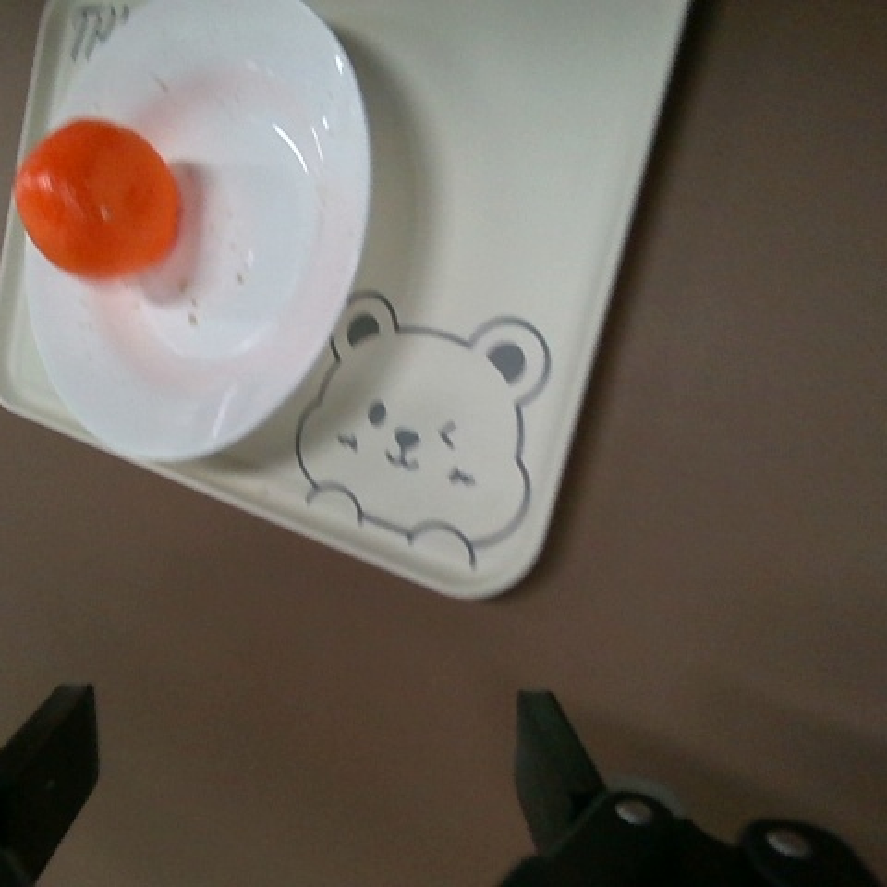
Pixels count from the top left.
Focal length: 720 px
Prompt: In the wrist view, how should the gripper be shifted to sit in line with the tray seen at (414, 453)? Use a full sentence.
Response: The sideways and vertical offset from the gripper's axis to the tray is 1.4 inches to the right and 1.6 inches up.

Prompt: is the orange more right than the gripper fingers
True or false?
Response: false

Prompt: Determine, in the wrist camera frame, whether the TCP must shift up or down to point straight at the orange. Use a full sentence.
Response: In image space, the end effector points at the orange after moving up.

Prompt: What planar nudge makes the fingers point straight at the plate seen at (172, 359)? Use a full sentence.
Response: The sideways and vertical offset from the gripper's axis to the plate seen at (172, 359) is 3.4 inches to the left and 3.2 inches up.

